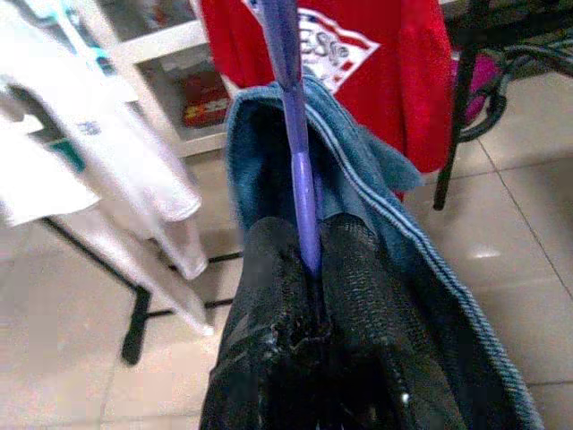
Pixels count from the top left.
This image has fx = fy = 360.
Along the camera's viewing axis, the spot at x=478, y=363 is 70 millimetres out.
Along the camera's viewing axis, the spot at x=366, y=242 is 79 millimetres out.
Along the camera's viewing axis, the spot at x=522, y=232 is 873 millimetres out.
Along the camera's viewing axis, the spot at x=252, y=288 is 65 millimetres out.
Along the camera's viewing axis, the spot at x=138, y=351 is 899 millimetres out.
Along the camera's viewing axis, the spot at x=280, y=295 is 62 millimetres out.
